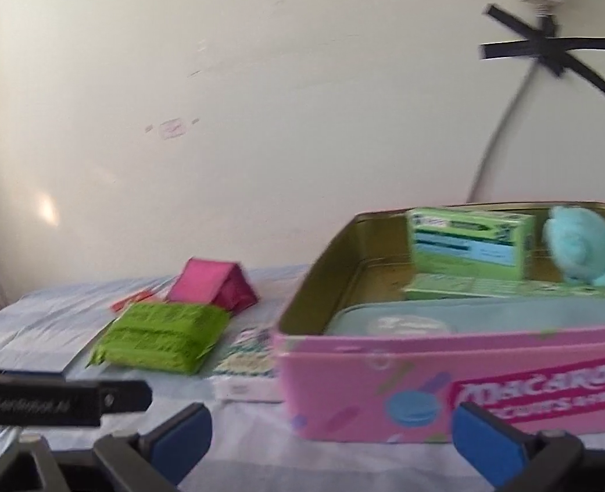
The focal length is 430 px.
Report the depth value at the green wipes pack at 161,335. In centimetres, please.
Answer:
35
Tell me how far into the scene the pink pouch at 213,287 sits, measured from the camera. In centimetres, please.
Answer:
43
